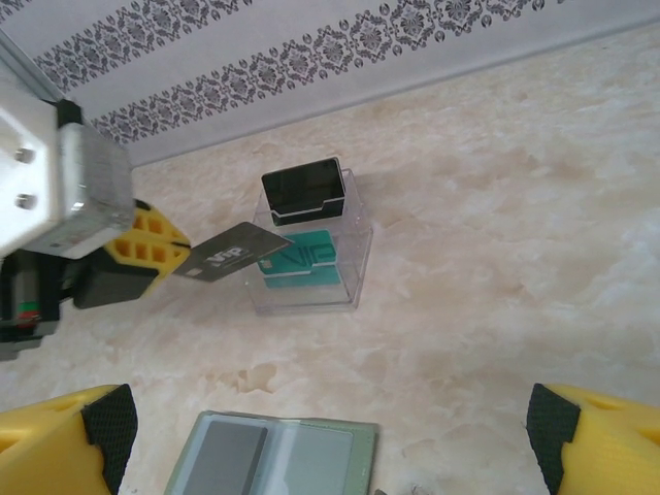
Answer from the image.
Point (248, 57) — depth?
63.1 centimeters
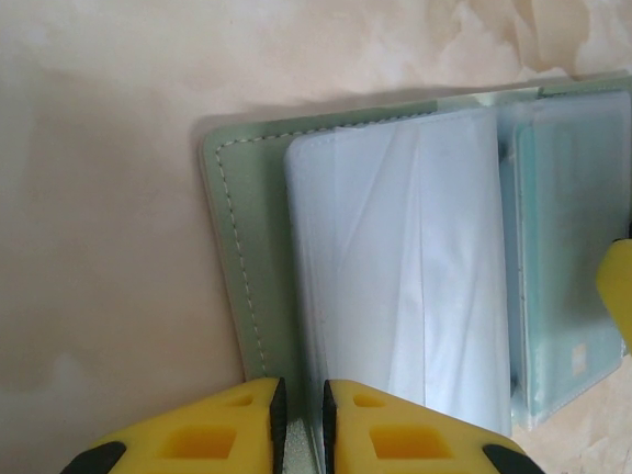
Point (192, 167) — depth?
8.1 centimeters
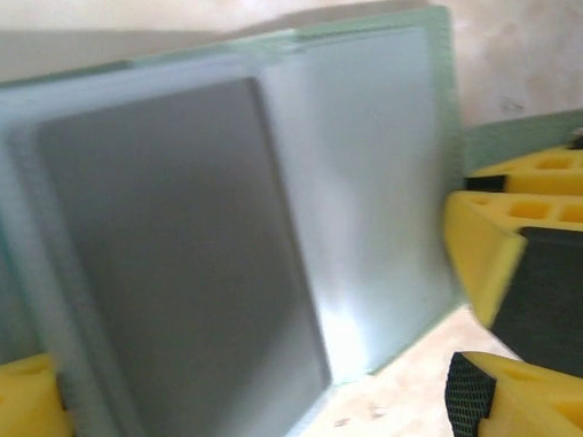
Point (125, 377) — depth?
8.9 centimeters
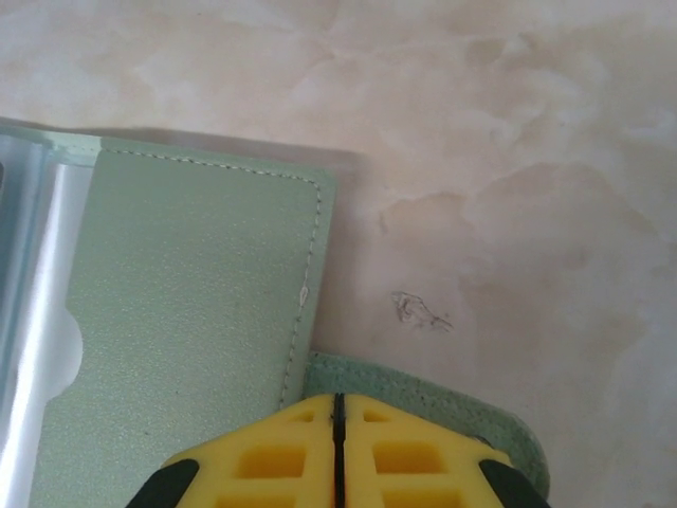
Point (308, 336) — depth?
9.1 centimeters
